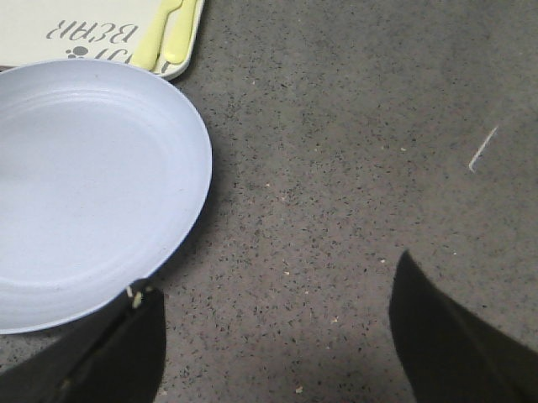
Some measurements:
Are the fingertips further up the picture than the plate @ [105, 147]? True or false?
False.

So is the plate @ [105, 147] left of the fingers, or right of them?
Left.

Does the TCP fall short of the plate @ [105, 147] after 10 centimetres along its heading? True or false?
True.

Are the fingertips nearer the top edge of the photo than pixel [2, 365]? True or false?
True.

